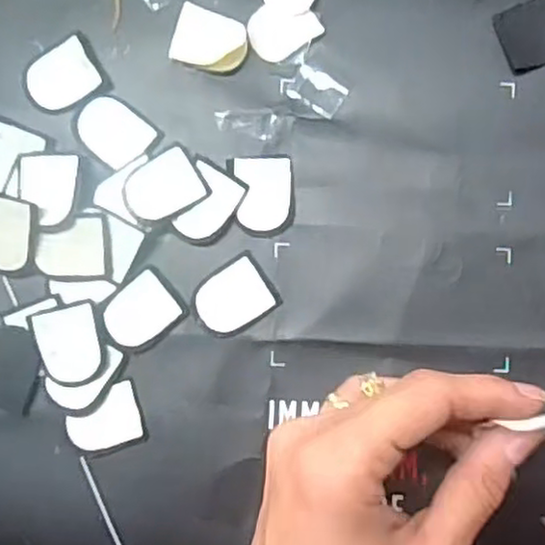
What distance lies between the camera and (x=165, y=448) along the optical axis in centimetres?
30.0

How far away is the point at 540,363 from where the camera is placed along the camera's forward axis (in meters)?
0.279

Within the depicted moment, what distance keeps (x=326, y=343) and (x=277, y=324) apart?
0.023m

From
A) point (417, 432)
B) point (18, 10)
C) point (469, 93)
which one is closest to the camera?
point (417, 432)

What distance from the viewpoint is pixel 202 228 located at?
0.985ft

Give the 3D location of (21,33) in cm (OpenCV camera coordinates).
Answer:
(-10.6, -10.3, 31.9)

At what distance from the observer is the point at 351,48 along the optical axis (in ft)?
0.977

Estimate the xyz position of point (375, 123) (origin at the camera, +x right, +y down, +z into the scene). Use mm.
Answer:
(45, -64, 295)

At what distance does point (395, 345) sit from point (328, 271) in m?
0.043

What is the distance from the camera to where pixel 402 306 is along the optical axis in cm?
28.8

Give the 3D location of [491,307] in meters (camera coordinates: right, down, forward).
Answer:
(0.094, 0.015, 0.283)

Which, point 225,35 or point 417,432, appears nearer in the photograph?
point 417,432

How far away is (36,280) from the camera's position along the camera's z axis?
0.311m

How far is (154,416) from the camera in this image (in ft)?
0.990

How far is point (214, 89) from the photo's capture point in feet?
0.992

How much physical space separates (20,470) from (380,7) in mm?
254

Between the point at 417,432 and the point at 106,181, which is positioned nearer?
the point at 417,432

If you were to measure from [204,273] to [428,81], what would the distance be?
0.127 metres

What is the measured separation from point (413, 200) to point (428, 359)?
0.068 meters

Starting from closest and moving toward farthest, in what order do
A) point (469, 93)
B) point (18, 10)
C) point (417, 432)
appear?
point (417, 432), point (469, 93), point (18, 10)

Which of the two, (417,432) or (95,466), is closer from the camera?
(417,432)

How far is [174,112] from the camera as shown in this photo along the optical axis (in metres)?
0.305

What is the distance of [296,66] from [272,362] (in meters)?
0.128
